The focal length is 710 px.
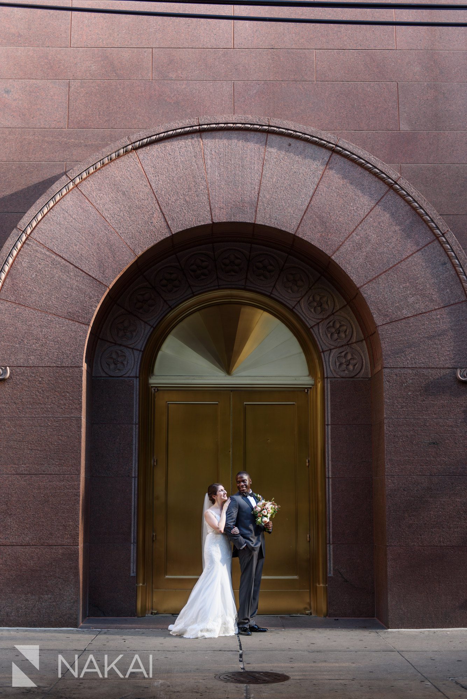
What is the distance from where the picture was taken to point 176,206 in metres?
10.6

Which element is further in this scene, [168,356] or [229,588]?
[168,356]

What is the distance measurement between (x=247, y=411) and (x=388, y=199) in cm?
397

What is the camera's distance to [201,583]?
391 inches

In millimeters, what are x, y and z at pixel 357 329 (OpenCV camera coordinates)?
(1999, -318, 11469)

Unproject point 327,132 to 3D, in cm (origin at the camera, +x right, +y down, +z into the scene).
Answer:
(142, -329, 1082)

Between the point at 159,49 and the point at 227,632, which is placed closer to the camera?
the point at 227,632

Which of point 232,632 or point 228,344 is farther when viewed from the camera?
point 228,344

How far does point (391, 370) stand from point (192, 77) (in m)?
5.55

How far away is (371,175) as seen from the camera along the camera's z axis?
10.7m

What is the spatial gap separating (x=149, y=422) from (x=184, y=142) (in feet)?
14.4

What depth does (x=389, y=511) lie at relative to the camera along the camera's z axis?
32.6 feet

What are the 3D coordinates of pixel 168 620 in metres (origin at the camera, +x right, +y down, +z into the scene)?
(-0.96, 4.02, 10.55)

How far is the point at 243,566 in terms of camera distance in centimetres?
1002

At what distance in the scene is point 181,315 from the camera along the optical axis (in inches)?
462

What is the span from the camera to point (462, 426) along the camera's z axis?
1012 centimetres

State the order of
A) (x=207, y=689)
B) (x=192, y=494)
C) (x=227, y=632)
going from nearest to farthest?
(x=207, y=689) < (x=227, y=632) < (x=192, y=494)

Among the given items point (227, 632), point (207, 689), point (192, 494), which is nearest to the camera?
point (207, 689)

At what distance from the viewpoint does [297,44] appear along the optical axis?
11.4m

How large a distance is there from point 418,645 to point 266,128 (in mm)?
7437

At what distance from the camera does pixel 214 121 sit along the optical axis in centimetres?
1063

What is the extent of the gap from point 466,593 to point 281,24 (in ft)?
29.7

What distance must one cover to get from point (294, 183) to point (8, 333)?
15.5ft
